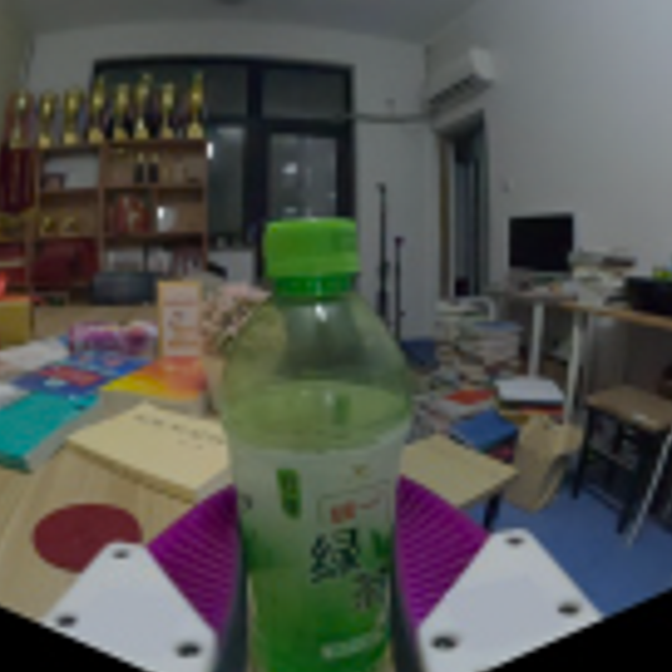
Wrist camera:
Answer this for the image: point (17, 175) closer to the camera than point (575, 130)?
No.

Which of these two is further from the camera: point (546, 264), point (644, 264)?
point (546, 264)

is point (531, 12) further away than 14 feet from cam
No.

